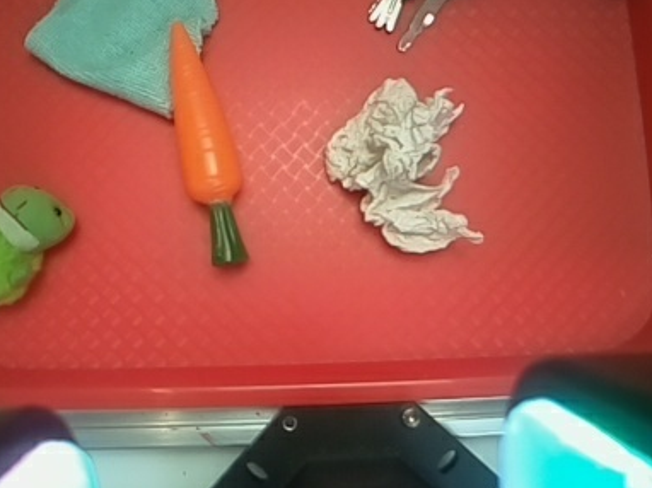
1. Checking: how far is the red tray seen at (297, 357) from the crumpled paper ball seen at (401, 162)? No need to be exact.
The red tray seen at (297, 357) and the crumpled paper ball seen at (401, 162) sit about 11 centimetres from each other.
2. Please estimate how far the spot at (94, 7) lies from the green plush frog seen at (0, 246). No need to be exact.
As the crow flies, the spot at (94, 7) to the green plush frog seen at (0, 246) is 13 centimetres.
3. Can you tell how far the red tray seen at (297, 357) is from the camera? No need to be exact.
Measured from the camera, the red tray seen at (297, 357) is 28 centimetres away.
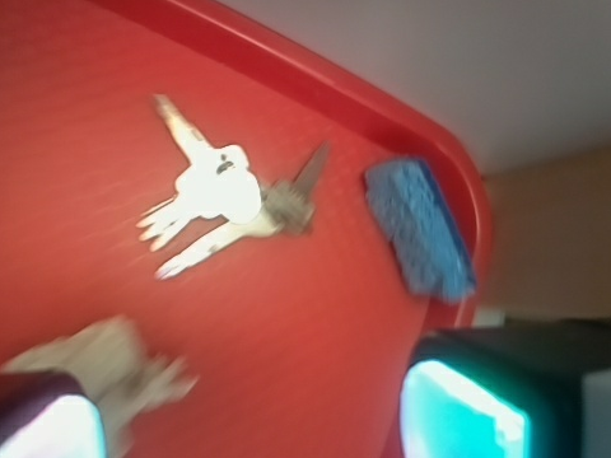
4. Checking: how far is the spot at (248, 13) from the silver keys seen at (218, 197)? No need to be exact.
The spot at (248, 13) and the silver keys seen at (218, 197) sit about 8 centimetres from each other.
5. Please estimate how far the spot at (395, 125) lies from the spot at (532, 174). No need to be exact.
As the crow flies, the spot at (395, 125) to the spot at (532, 174) is 7 centimetres.
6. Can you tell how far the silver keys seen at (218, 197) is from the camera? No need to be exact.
Measured from the camera, the silver keys seen at (218, 197) is 18 centimetres away.
